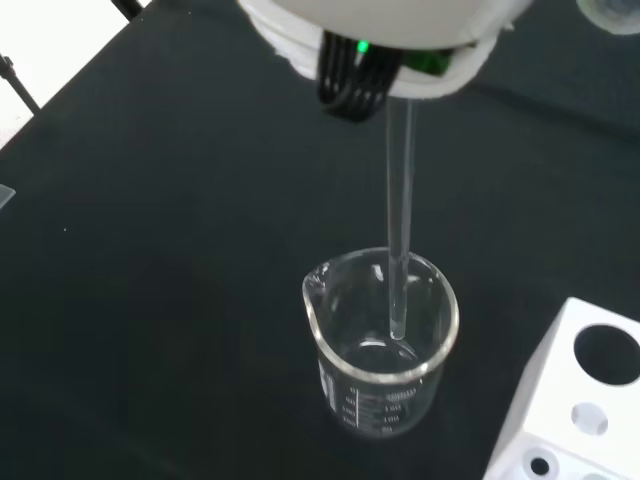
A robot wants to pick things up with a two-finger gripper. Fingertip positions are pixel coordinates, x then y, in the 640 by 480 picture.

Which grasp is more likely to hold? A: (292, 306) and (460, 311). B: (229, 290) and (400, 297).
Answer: A

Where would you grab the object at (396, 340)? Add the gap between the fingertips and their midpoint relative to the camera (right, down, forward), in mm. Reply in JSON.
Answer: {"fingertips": [[285, 330], [468, 344]], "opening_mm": 90, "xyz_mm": [26, 48, 302]}

